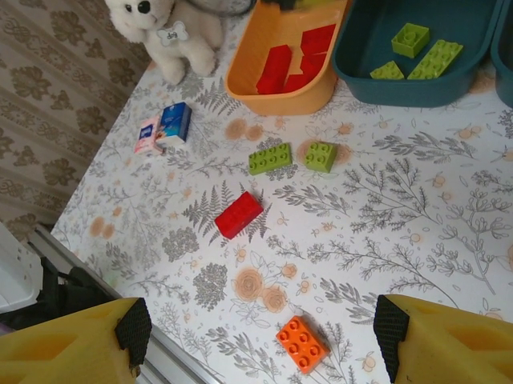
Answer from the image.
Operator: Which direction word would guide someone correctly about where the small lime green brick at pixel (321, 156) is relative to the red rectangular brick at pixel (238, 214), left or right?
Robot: Right.
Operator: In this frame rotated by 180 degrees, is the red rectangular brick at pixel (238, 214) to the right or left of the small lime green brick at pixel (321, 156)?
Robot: Right.
